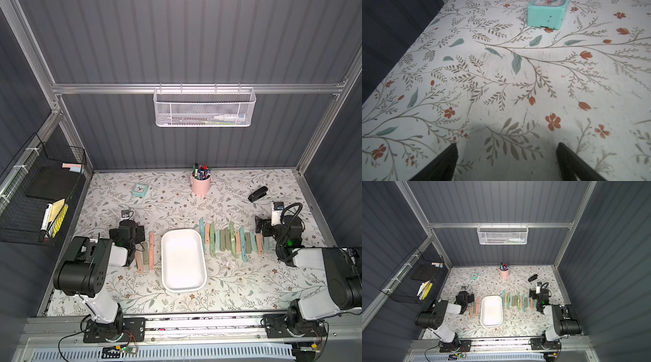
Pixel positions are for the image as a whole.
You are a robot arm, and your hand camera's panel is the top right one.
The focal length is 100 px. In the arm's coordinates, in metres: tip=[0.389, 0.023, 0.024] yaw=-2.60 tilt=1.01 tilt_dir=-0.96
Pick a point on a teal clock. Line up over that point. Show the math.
Teal clock: pixel (546, 14)
Spot straight below the gripper: (507, 148)
Error right in the picture ~ 0.066 m
Error up in the picture ~ 0.176 m
Picture right, in the arm's axes = (cos(yaw), sin(yaw)) = (cos(-2.60), sin(-2.60)) = (-0.857, -0.516)
Picture up, in the arm's axes = (-sin(yaw), cos(yaw)) = (0.516, -0.857)
Move = error right * picture right + error up * picture up = 0.066 * (-0.857, -0.516) + 0.176 * (0.516, -0.857) = (0.034, -0.185) m
Target = tip + move = (0.389, 0.023) + (0.034, -0.185) = (0.423, -0.162) m
Distance to move = sqrt(0.034**2 + (-0.185)**2) = 0.188 m
Lined up before moving (within 0.02 m)? 0.188 >= 0.02, so no
